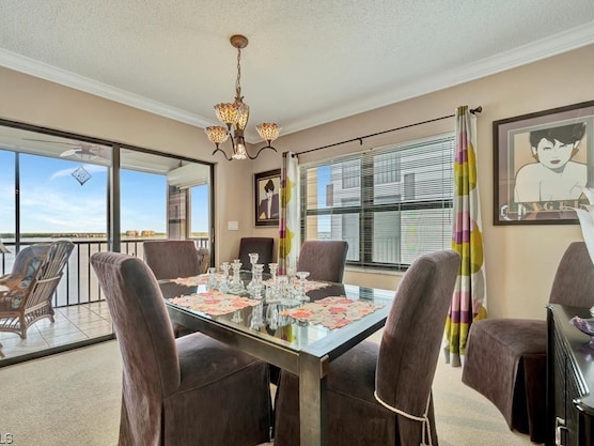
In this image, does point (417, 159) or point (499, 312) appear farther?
point (417, 159)

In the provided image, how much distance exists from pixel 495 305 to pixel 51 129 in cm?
417

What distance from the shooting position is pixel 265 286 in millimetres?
1998

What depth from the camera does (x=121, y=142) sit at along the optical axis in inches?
115

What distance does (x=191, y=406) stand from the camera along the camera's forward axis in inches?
47.9

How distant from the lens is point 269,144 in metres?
2.25

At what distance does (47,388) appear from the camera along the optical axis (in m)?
1.94

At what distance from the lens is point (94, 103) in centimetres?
270

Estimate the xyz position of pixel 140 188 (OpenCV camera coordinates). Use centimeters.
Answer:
(-213, -46, 377)

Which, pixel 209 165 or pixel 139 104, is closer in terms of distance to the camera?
pixel 139 104

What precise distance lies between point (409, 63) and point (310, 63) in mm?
843

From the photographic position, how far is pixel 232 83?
2719 millimetres

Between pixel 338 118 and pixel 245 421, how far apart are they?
3110 mm

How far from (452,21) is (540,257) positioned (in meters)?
1.83

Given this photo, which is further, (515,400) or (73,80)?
(73,80)

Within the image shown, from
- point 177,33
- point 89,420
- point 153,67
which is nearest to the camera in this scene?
point 89,420

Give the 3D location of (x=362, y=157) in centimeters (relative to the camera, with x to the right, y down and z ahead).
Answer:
(73, -73, 329)

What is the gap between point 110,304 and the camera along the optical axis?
1.16m

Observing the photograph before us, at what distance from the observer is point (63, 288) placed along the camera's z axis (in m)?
3.85

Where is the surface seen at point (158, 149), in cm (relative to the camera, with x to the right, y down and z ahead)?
(-161, -85, 324)

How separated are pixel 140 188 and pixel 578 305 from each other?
172 inches

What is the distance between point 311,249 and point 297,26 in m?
1.70

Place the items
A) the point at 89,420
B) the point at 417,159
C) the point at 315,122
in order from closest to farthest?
the point at 89,420 < the point at 417,159 < the point at 315,122
